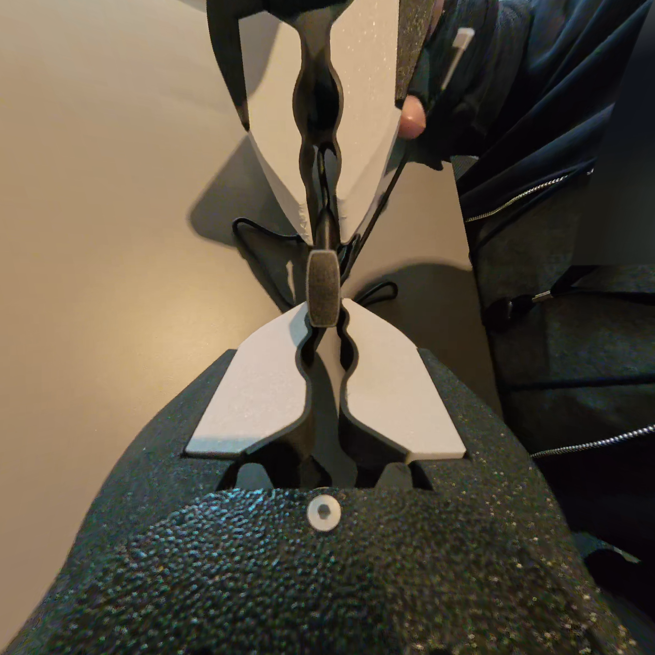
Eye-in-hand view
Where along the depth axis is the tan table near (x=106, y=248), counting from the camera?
Roughly 170 mm.
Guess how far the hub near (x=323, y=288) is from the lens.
Roughly 81 mm.
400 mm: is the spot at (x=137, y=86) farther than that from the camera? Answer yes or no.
No.
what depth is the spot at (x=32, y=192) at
Roughly 163 mm.
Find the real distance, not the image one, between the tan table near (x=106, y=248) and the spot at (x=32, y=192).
Roughly 50 mm.
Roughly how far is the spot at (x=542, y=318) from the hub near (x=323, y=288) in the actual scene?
Roughly 228 mm.
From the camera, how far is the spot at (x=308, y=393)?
Roughly 78 mm.
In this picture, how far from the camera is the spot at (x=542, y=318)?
Roughly 224 mm.
